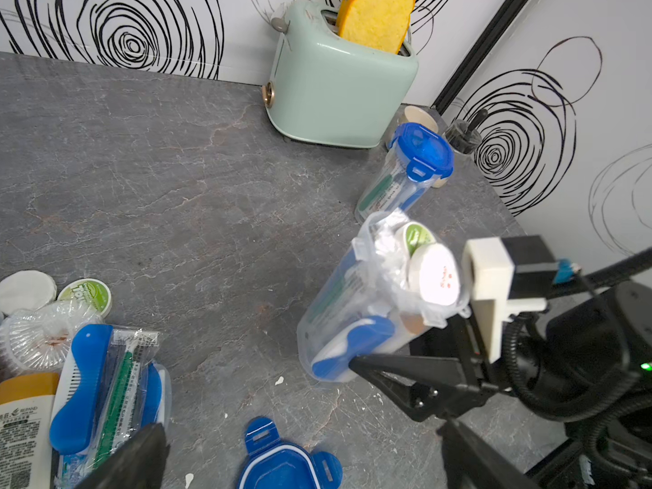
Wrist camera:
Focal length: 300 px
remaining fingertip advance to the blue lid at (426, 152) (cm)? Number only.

34.8

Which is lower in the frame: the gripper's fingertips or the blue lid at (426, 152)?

The gripper's fingertips.

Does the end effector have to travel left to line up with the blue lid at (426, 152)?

No.

